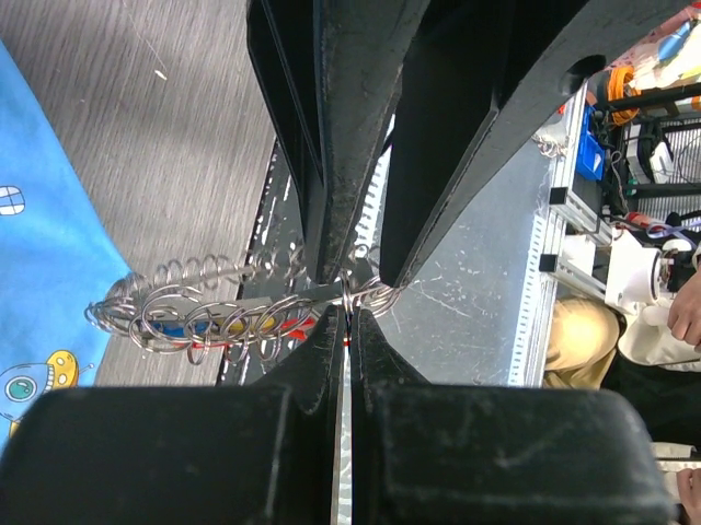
From the jaws, how far left or right is the blue cloth at (61, 263) (cm)?
Left 16.6 cm
how much further forward from fingertips to the blue cloth at (61, 263)
(in cm)
7.5 cm
